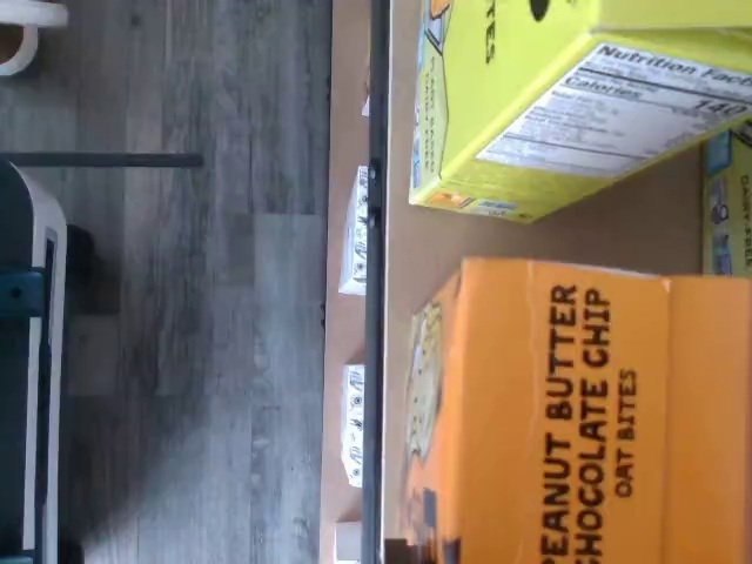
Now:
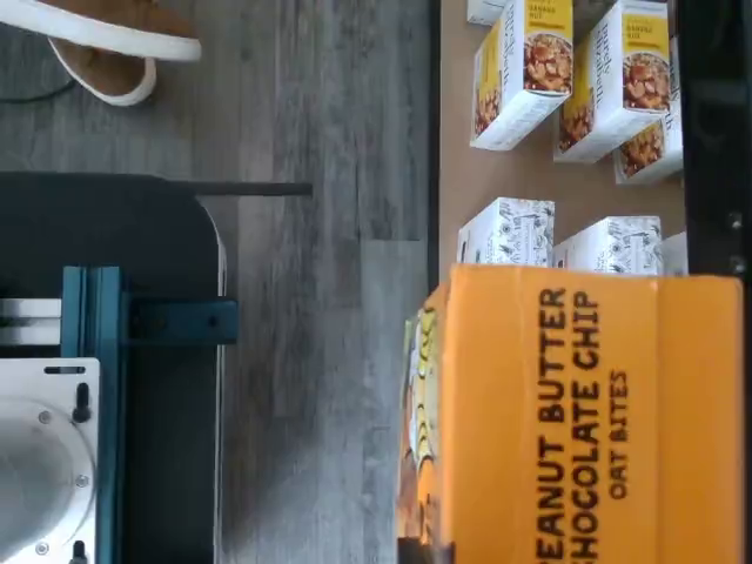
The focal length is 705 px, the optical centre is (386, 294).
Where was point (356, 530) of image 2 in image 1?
[242, 511]
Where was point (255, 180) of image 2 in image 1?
[142, 151]
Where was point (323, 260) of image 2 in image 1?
[213, 234]
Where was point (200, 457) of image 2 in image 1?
[9, 434]
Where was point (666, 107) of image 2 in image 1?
hidden
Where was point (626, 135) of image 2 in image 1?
hidden
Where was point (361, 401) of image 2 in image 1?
[251, 379]
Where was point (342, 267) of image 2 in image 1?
[233, 241]
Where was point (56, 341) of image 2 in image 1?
out of view
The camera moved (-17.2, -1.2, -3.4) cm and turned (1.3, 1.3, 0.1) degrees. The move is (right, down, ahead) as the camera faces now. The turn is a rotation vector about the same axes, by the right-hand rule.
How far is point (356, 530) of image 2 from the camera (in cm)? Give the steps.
Same point in image 1: (242, 511)
Lens distortion: small
With the camera's turn undone = (242, 511) rotated by (-1.3, -1.3, -0.1) degrees = (225, 530)
Parallax in x = 225 - 356 = -131 px
Pixels from centre = 225 - 386 = -161 px
Depth = (focal length · move right - pixels from centre · move ahead) / parallax = (705 · (-17.2) - (-161) · (-3.4)) / (-131) = (-12126 - 547.4) / (-131) = -12673.4 / (-131) = 96.7 cm
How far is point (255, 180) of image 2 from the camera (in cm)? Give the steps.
Same point in image 1: (142, 151)
Lens distortion: small
With the camera's turn undone = (142, 151) rotated by (-1.3, -1.3, -0.1) degrees = (125, 167)
Parallax in x = 125 - 255 = -130 px
Pixels from centre = 125 - 386 = -261 px
Depth = (focal length · move right - pixels from centre · move ahead) / parallax = (705 · (-17.2) - (-261) · (-3.4)) / (-130) = (-12126 - 887.4) / (-130) = -13013.4 / (-130) = 100.1 cm
